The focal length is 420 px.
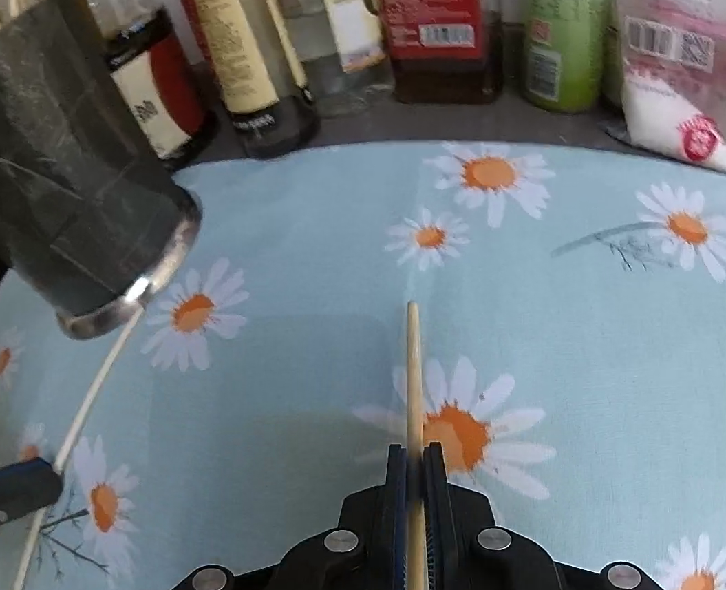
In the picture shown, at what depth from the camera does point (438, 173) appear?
0.210m

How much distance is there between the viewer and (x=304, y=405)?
150 millimetres

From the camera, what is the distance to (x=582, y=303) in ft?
0.492

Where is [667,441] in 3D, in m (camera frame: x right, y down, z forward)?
(0.103, 0.047, 0.111)

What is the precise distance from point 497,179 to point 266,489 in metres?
0.173

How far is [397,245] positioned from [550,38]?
160 millimetres

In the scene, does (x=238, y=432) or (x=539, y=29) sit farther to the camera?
(x=539, y=29)

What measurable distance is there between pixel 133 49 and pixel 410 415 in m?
0.272

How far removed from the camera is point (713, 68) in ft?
0.464

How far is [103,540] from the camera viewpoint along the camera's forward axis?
0.131 metres

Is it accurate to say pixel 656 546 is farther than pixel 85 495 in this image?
No

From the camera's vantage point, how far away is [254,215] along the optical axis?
223mm

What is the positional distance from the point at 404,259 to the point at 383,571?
0.435 feet

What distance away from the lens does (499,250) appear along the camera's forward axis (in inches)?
6.81

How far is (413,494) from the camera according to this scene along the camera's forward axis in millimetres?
111

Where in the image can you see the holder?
[56,185]

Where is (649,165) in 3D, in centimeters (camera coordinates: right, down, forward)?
(15.5, -7.8, 18.9)
